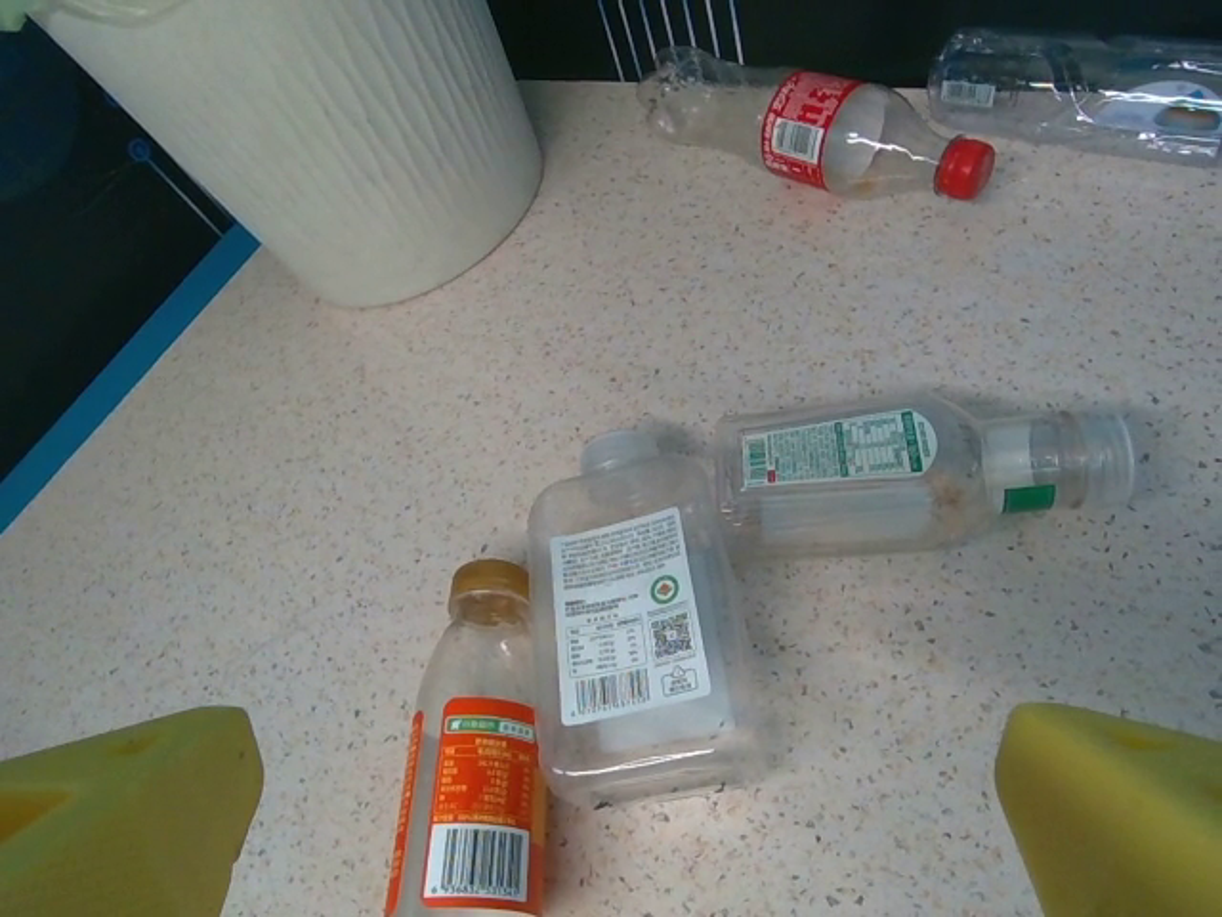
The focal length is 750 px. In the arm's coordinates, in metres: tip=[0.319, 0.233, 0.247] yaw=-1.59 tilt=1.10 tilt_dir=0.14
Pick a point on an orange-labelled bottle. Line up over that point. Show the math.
Orange-labelled bottle: pixel (474, 784)
Where the gripper would land: (809, 906)
Error right in the image ≈ -0.113 m
Error up in the image ≈ 0.039 m
Image right, in the arm's axes = (cos(yaw), sin(yaw)) = (cos(-1.59), sin(-1.59)) = (-0.019, -1.000)
Image up, in the arm's axes = (-sin(yaw), cos(yaw)) = (1.000, -0.019)
Move = error right × image right + error up × image up = -0.113 × (-0.019, -1.000) + 0.039 × (1.000, -0.019) = (0.041, 0.112) m
Target = tip + move = (0.319, 0.233) + (0.041, 0.112) = (0.360, 0.345) m
Distance to move = √(0.041² + 0.112²) = 0.119 m
Lined up already (within 0.02 m)? 0.119 ≥ 0.02, so no
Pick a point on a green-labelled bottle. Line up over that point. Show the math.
Green-labelled bottle: pixel (898, 469)
Where the gripper would land: (809, 906)
Error right in the image ≈ 0.061 m
Error up in the image ≈ 0.143 m
Image right, in the arm's axes = (cos(yaw), sin(yaw)) = (cos(-1.59), sin(-1.59)) = (-0.019, -1.000)
Image up, in the arm's axes = (-sin(yaw), cos(yaw)) = (1.000, -0.019)
Move = error right × image right + error up × image up = 0.061 × (-0.019, -1.000) + 0.143 × (1.000, -0.019) = (0.142, -0.064) m
Target = tip + move = (0.319, 0.233) + (0.142, -0.064) = (0.461, 0.169) m
Distance to move = √(0.142² + (-0.064)²) = 0.156 m
Lined up already (within 0.02 m)? 0.156 ≥ 0.02, so no
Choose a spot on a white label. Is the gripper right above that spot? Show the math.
White label: pixel (640, 640)
Where the gripper would land: (809, 906)
Error right in the image ≈ -0.048 m
Error up in the image ≈ 0.090 m
Image right, in the arm's axes = (cos(yaw), sin(yaw)) = (cos(-1.59), sin(-1.59)) = (-0.019, -1.000)
Image up, in the arm's axes = (-sin(yaw), cos(yaw)) = (1.000, -0.019)
Move = error right × image right + error up × image up = -0.048 × (-0.019, -1.000) + 0.090 × (1.000, -0.019) = (0.091, 0.046) m
Target = tip + move = (0.319, 0.233) + (0.091, 0.046) = (0.410, 0.279) m
Distance to move = √(0.091² + 0.046²) = 0.102 m
Lined up (within 0.02 m)? 0.102 ≥ 0.02, so no
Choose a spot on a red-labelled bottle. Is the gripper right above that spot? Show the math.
Red-labelled bottle: pixel (821, 134)
Where the gripper would land: (809, 906)
Error right in the image ≈ 0.070 m
Error up in the image ≈ 0.374 m
Image right, in the arm's axes = (cos(yaw), sin(yaw)) = (cos(-1.59), sin(-1.59)) = (-0.019, -1.000)
Image up, in the arm's axes = (-sin(yaw), cos(yaw)) = (1.000, -0.019)
Move = error right × image right + error up × image up = 0.070 × (-0.019, -1.000) + 0.374 × (1.000, -0.019) = (0.373, -0.077) m
Target = tip + move = (0.319, 0.233) + (0.373, -0.077) = (0.692, 0.156) m
Distance to move = √(0.373² + (-0.077)²) = 0.381 m
Lined up (within 0.02 m)? 0.381 ≥ 0.02, so no
